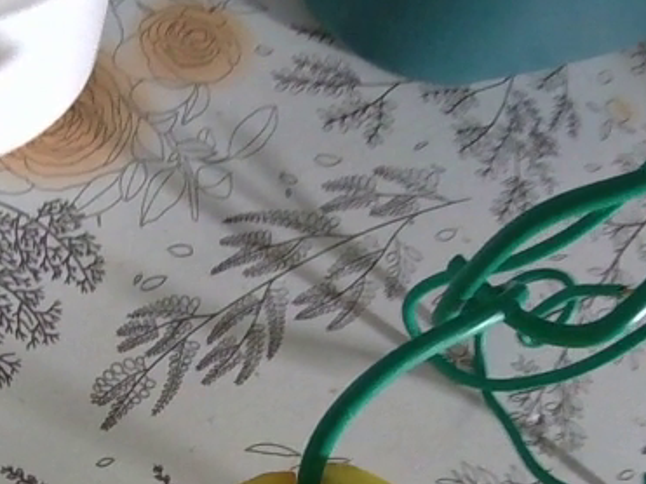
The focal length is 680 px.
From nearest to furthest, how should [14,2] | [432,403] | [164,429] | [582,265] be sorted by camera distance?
[14,2], [164,429], [432,403], [582,265]

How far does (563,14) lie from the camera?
0.17 m

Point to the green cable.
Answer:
(498, 310)

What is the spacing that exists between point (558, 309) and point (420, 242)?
4.2cm

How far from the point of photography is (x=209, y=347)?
147mm

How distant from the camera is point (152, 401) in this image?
0.14 m

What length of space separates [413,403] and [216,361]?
0.05 m

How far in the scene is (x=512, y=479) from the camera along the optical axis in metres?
0.16

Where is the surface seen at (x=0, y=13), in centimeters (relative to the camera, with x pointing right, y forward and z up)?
(-4.5, 9.3, 3.2)

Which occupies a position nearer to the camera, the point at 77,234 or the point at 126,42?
the point at 77,234

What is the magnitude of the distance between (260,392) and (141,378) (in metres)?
0.03

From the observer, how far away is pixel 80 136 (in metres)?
0.16

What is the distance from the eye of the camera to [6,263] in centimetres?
14.1

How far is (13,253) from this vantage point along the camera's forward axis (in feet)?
0.47

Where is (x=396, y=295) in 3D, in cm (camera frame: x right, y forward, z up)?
(1.8, 16.8, -1.3)

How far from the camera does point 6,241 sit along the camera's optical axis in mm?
142

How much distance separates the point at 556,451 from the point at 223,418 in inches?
3.22

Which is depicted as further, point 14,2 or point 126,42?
point 126,42
